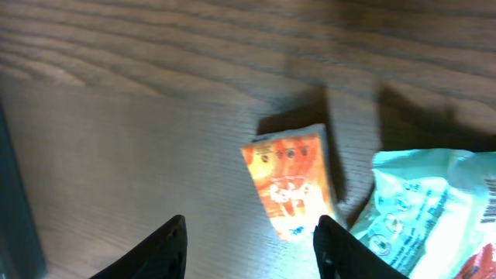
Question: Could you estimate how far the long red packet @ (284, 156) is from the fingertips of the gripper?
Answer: 6.1 cm

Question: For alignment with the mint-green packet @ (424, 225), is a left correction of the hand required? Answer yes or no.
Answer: no

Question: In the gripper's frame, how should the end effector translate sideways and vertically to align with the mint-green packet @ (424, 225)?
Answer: 9.2 cm right / 2.6 cm down

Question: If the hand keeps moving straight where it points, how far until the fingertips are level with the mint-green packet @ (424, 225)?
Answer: 2.7 cm

